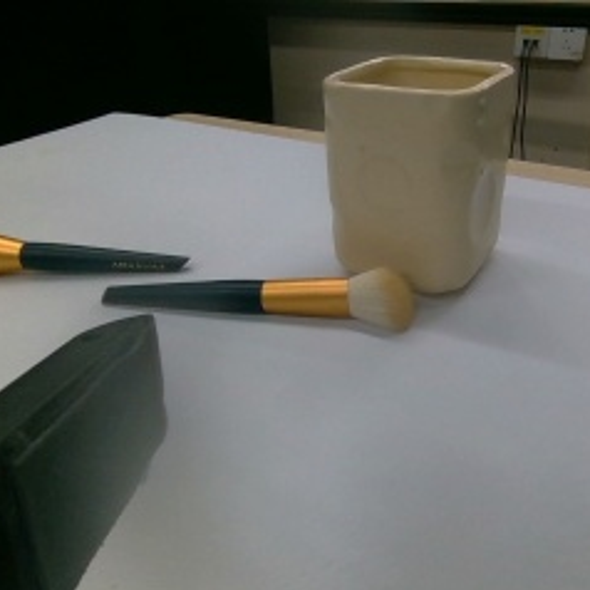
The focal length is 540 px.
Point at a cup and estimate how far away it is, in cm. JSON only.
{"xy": [415, 107], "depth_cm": 23.8}
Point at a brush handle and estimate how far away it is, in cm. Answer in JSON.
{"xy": [43, 256], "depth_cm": 32.1}
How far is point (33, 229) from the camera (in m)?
0.39
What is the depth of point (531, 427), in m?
0.21
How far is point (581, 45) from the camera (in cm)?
130.6
